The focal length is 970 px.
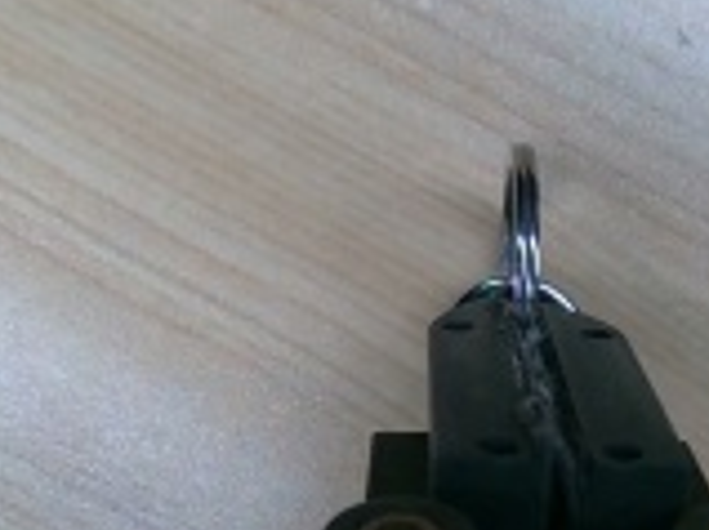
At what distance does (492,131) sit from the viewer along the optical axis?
124 mm

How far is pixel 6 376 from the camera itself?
12.7cm

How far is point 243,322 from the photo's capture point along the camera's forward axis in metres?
0.125

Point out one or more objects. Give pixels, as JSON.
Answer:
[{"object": "silver ring", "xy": [523, 220]}]

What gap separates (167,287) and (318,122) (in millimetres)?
28

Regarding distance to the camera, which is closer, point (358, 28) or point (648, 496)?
point (648, 496)

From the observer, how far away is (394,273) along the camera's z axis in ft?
0.408

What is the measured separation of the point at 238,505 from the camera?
0.125 m

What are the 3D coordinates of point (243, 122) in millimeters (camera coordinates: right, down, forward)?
(-14, -18, 125)

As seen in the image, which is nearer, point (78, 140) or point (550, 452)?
point (550, 452)

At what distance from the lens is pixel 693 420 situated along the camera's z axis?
12.2 cm

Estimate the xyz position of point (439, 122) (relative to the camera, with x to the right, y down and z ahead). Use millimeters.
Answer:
(11, -18, 124)

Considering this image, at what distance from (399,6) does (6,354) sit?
0.066 m

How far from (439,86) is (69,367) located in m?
0.059

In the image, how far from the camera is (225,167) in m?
0.126

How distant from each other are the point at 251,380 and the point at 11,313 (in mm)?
32

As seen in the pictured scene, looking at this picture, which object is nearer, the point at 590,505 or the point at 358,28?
the point at 590,505

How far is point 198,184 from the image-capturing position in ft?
0.412
